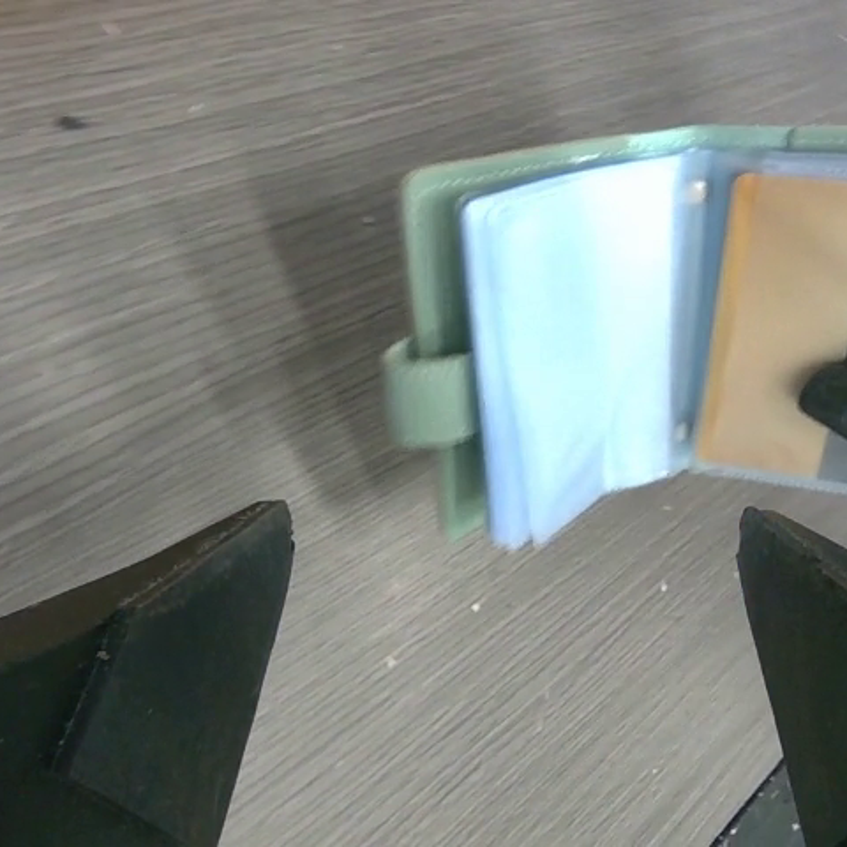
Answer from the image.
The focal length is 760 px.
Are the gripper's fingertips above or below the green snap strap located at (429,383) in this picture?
Below

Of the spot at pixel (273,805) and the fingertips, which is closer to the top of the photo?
The fingertips

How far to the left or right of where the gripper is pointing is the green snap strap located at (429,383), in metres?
Left: 0.019 metres

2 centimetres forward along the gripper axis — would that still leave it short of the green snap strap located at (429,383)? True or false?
True

